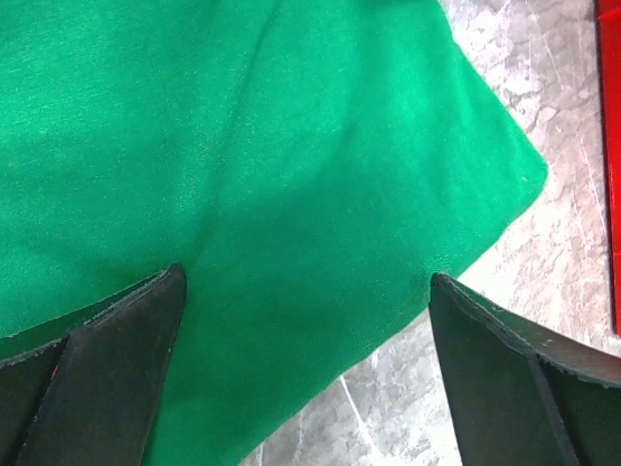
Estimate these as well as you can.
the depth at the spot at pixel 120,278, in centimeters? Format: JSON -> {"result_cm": 14.0}
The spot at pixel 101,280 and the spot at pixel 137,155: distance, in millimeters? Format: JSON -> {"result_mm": 41}
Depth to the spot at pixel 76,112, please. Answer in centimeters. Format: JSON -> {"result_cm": 13.3}
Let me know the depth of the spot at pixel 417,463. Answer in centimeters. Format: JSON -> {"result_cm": 20.9}
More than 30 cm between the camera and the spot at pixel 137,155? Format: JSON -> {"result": false}
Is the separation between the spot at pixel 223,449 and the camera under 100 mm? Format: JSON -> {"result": false}
